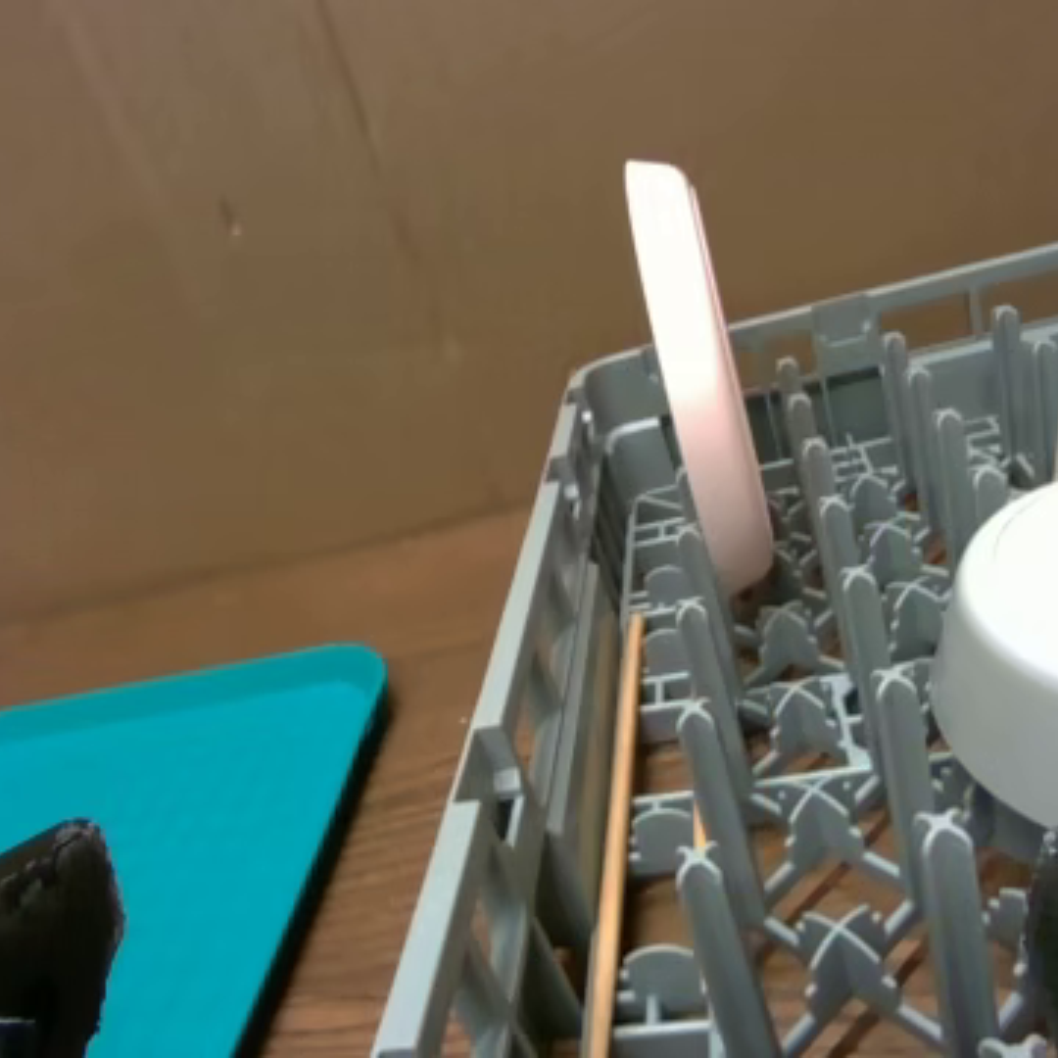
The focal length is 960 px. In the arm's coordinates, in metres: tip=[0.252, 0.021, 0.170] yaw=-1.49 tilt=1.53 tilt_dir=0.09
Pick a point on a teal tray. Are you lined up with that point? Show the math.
Teal tray: pixel (207, 762)
Where the gripper would land if it went straight down: below the picture
Gap right in the picture ≈ -0.244 m
Gap up in the picture ≈ 0.301 m
Picture right, in the arm's axes = (cos(yaw), sin(yaw)) = (cos(-1.49), sin(-1.49)) = (0.081, -0.997)
Picture up, in the arm's axes = (-sin(yaw), cos(yaw)) = (0.997, 0.081)
Move = gap right * picture right + gap up * picture up = -0.244 * (0.081, -0.997) + 0.301 * (0.997, 0.081) = (0.280, 0.268) m
Goal = tip + move = (0.252, 0.021) + (0.280, 0.268) = (0.532, 0.289) m
Distance to move = sqrt(0.280^2 + 0.268^2) = 0.388 m
Lined up (within 0.02 m)? 0.388 >= 0.02, so no
